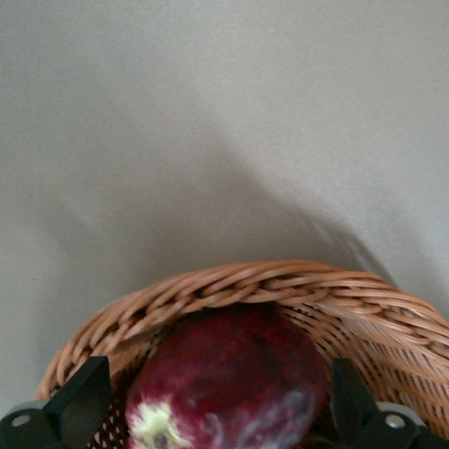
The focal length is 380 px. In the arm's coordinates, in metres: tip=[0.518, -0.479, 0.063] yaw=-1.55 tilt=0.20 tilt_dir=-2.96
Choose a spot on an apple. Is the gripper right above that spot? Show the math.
Apple: at (226, 389)
Where the gripper would land: (220, 379)
Error right in the image ≈ 0.003 m
Error up in the image ≈ 0.004 m
Image right, in the arm's axes = (cos(yaw), sin(yaw)) = (cos(-1.55), sin(-1.55)) = (0.021, -1.000)
Image up, in the arm's axes = (-sin(yaw), cos(yaw)) = (1.000, 0.021)
Move = error right × image right + error up × image up = 0.003 × (0.021, -1.000) + 0.004 × (1.000, 0.021) = (0.004, -0.003) m
Goal = tip + move = (0.518, -0.479) + (0.004, -0.003) = (0.522, -0.482) m
Distance to move = √(0.004² + (-0.003)²) = 0.005 m
Lined up (within 0.02 m)? 0.005 < 0.02, so yes
